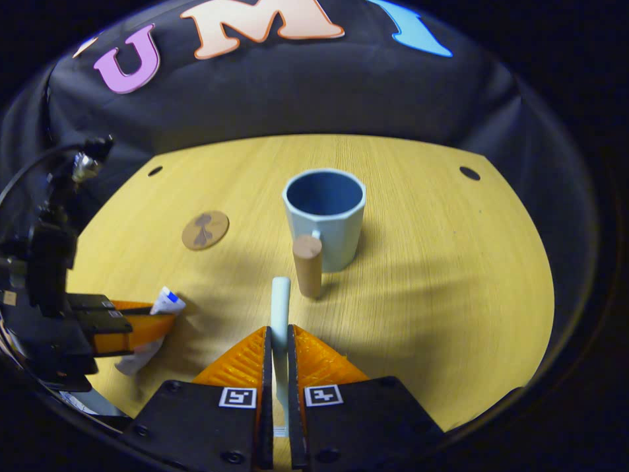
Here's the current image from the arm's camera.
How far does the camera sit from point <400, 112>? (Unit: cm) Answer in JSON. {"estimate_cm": 43.1}
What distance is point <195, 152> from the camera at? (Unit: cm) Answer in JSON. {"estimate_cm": 54.2}
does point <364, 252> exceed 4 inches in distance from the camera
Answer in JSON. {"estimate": true}
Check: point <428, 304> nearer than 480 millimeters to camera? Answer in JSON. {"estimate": true}
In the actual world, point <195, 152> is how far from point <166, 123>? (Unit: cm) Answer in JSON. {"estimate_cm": 15.1}
